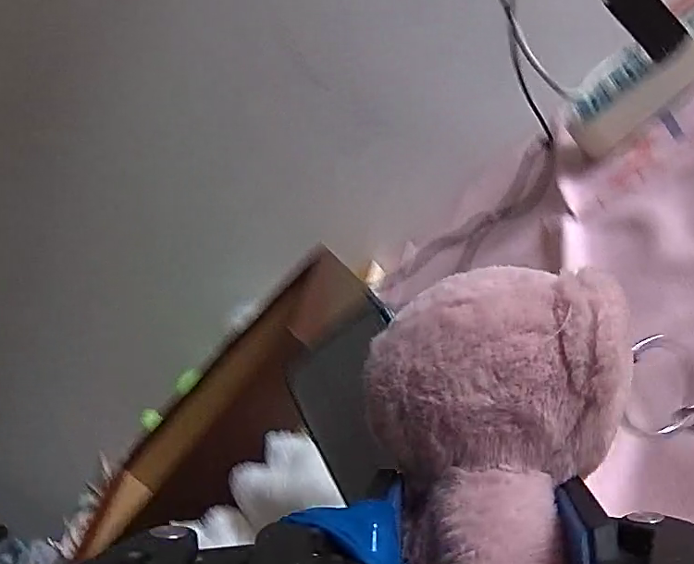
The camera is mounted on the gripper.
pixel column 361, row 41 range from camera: 74.0 cm.
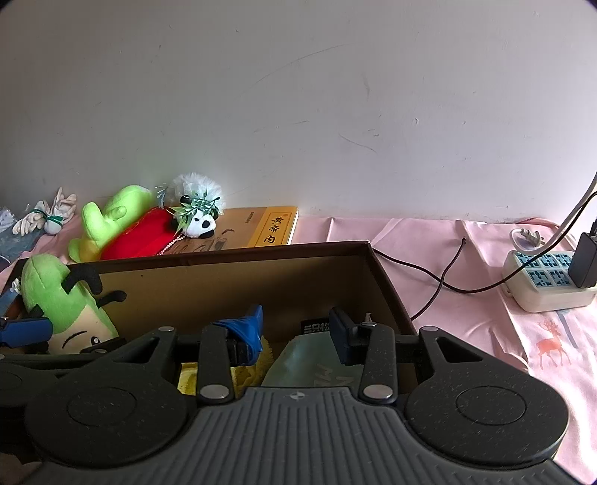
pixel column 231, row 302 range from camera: 22.6 cm.
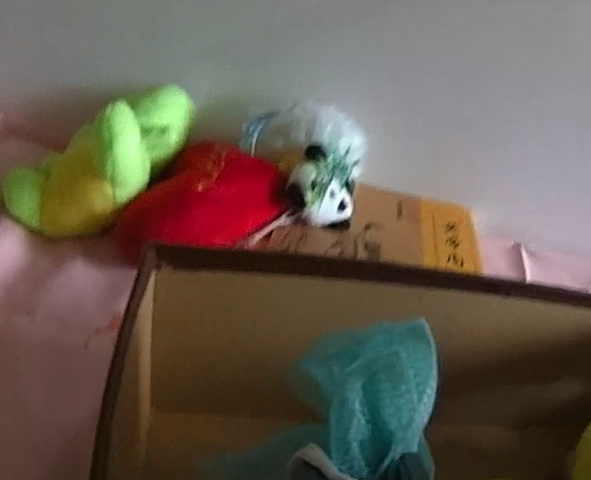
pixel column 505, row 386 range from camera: 30.6 cm.
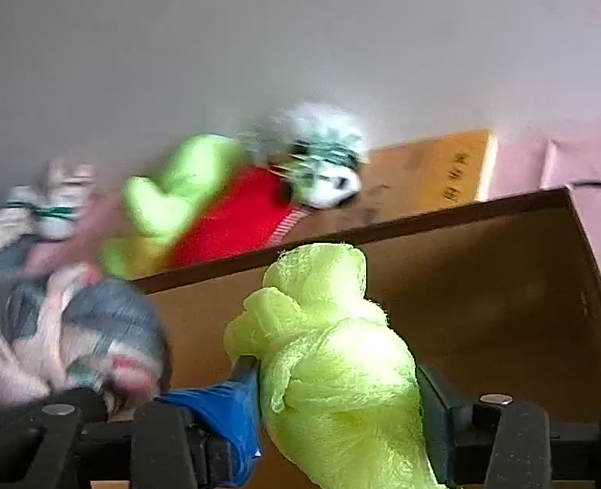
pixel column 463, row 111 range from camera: 54.4 cm.
